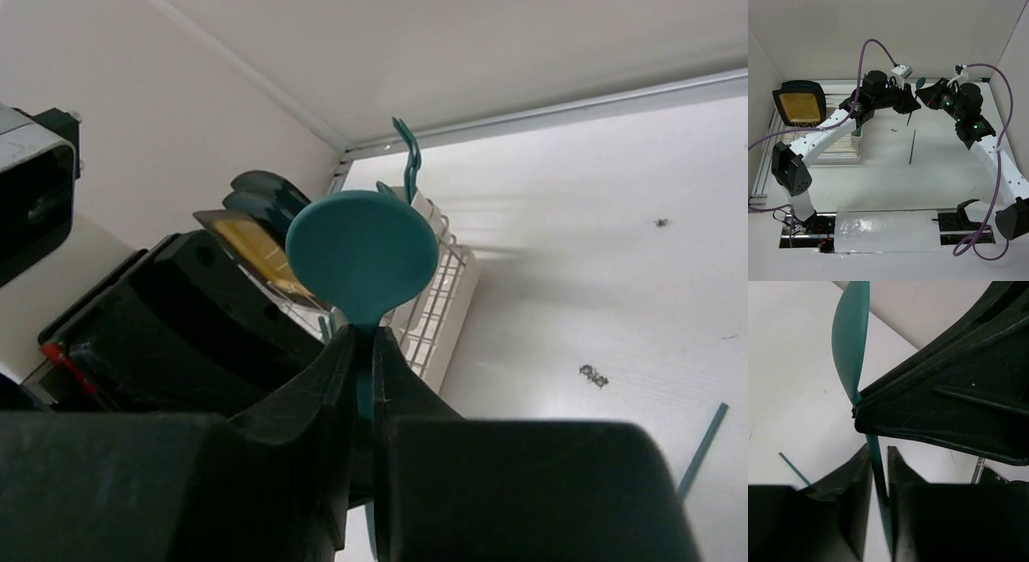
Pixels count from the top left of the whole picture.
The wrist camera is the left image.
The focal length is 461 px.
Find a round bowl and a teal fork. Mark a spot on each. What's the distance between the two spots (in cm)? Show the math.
Round bowl: at (362, 258), depth ≈ 12.9 cm
Teal fork: at (414, 159), depth ≈ 42.8 cm
Offset in the image plane ≈ 11.0 cm
Depth offset = 42.8 - 12.9 = 29.9 cm
Distance = sqrt(offset in the image plane^2 + depth offset^2) = sqrt(11.0^2 + 29.9^2) = 31.9 cm
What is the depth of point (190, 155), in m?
0.783
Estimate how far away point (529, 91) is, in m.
0.632
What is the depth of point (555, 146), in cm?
58.6
